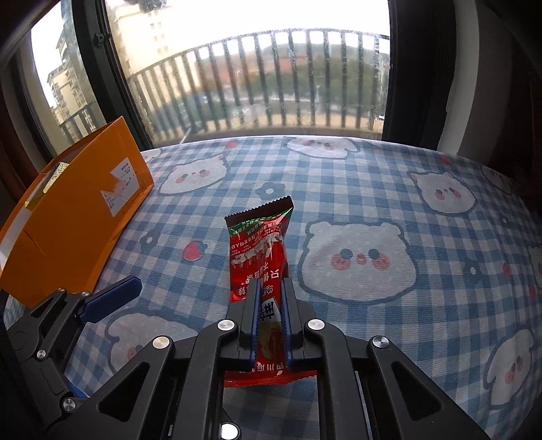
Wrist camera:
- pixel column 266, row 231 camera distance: 13 centimeters
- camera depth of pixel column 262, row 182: 22 centimeters
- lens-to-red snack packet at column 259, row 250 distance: 13 centimeters
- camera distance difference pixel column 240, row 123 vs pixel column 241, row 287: 35 centimeters
